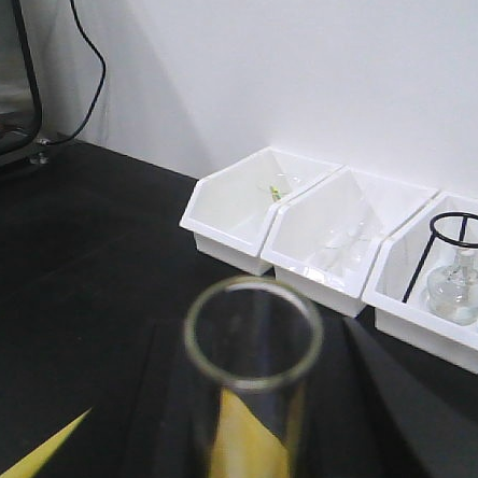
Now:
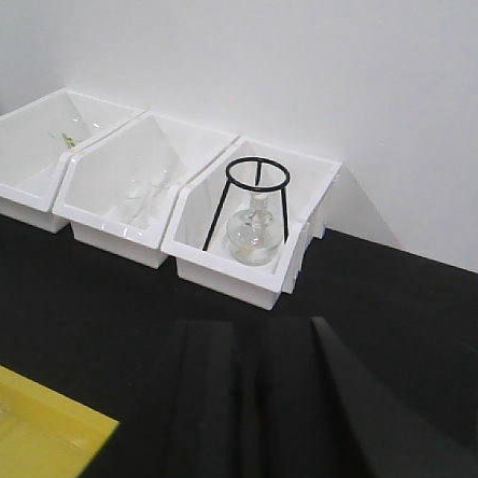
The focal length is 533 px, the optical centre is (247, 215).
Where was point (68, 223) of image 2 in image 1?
[272, 267]
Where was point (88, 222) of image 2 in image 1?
[293, 268]
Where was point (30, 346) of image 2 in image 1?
hidden
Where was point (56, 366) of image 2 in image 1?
hidden
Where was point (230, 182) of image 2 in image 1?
[435, 236]
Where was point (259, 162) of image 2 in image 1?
[465, 217]
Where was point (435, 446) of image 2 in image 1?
on the gripper
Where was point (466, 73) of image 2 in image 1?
out of view
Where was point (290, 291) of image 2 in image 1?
out of view
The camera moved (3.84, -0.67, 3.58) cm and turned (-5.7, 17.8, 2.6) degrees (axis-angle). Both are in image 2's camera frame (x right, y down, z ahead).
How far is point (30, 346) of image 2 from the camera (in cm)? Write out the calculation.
Same point in image 1: hidden, so can't triangulate
Depth by eye: about 56.7 cm
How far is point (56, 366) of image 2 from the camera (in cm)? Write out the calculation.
Same point in image 1: hidden, so can't triangulate
Depth by eye: about 54.8 cm
